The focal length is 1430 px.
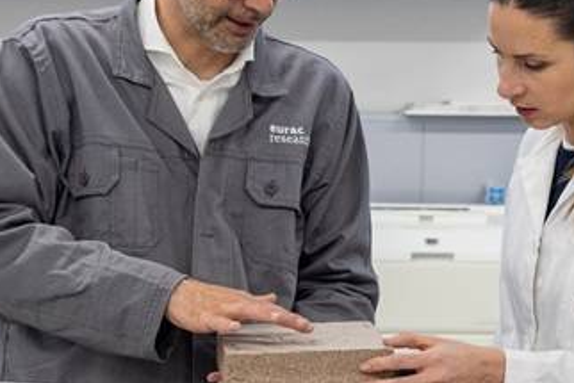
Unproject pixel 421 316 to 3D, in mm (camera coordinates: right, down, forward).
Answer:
(278, 257, 2943)

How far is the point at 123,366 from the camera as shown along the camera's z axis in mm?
1784

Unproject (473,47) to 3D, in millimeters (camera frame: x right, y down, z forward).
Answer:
(451, -349, 3462)

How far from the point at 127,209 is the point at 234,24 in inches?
10.6

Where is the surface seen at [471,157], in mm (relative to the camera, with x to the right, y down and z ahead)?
(432, -79, 3346)

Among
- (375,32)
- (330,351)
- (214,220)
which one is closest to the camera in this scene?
(330,351)

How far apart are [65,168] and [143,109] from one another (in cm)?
12

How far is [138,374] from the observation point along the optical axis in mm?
1788

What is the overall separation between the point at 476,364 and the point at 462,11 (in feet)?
6.42

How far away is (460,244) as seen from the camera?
2969mm

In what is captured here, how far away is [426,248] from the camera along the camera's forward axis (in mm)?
2964

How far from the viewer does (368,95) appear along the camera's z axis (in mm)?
3474

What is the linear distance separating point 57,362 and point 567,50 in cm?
73

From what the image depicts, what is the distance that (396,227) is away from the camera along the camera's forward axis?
2971 millimetres

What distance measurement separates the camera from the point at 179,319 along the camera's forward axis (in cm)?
162

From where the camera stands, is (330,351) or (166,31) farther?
(166,31)

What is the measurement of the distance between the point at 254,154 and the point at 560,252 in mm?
413

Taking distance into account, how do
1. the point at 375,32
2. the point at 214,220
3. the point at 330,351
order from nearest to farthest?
the point at 330,351 < the point at 214,220 < the point at 375,32

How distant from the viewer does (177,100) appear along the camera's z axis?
73.9 inches

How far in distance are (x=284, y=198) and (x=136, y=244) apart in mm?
204

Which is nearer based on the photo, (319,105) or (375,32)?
(319,105)

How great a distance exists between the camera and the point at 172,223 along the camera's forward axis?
1831 millimetres
